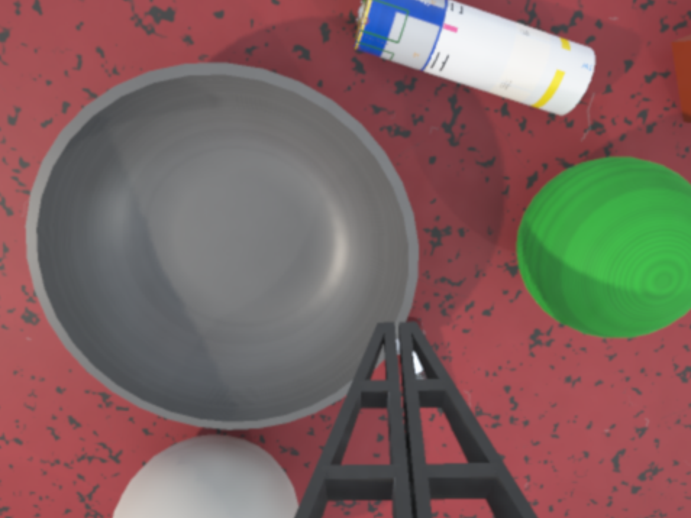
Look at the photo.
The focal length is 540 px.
- measured depth of the point at (486, 120): 184 millimetres.
- measured depth of the ball seen at (617, 248): 144 millimetres.
- measured depth of the bowl seen at (220, 245): 191 millimetres.
- measured depth of the point at (93, 112): 148 millimetres.
